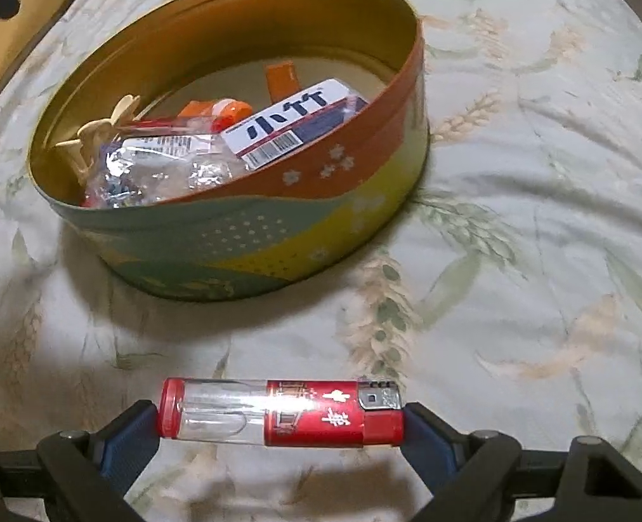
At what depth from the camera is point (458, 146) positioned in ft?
0.943

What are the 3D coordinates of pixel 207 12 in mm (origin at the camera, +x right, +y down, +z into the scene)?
(-92, -215, 357)

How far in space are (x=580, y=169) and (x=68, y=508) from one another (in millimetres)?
294

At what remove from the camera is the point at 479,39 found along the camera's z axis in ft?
1.149

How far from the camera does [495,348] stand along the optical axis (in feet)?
0.675

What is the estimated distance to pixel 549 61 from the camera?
31.7 cm

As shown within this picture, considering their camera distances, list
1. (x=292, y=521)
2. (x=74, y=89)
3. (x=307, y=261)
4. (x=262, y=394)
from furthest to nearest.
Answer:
(x=74, y=89)
(x=307, y=261)
(x=292, y=521)
(x=262, y=394)

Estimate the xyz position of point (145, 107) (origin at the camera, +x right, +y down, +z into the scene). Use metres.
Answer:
(-0.150, -0.136, 0.377)

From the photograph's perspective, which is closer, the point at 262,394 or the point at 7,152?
the point at 262,394

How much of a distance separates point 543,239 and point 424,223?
0.067m

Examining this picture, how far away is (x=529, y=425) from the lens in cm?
18.2

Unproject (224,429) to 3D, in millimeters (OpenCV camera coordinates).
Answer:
(-27, 48, 126)

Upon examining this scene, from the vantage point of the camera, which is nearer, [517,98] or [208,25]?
[517,98]

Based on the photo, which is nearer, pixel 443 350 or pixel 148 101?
pixel 443 350

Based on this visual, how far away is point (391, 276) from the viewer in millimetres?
240

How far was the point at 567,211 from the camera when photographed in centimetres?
23.8

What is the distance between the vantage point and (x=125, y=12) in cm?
51.9

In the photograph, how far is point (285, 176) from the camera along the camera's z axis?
0.203 metres

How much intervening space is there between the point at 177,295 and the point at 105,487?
0.199 metres

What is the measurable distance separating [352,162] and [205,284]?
0.101 metres

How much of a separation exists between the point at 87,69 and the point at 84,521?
1.199 feet

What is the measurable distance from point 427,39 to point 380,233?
0.210m

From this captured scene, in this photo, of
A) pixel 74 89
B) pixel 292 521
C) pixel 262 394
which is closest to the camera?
pixel 262 394
